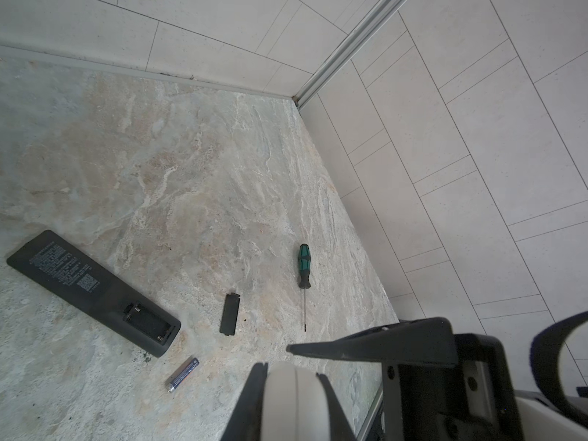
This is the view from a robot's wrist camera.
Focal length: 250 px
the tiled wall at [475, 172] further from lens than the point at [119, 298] yes
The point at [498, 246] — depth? 61.1 centimeters
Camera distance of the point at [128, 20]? 37.3 centimeters
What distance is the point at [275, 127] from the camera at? 63.7 centimeters
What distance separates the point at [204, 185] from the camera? 42.5 centimeters
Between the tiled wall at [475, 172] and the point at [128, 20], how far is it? 73.2 centimeters
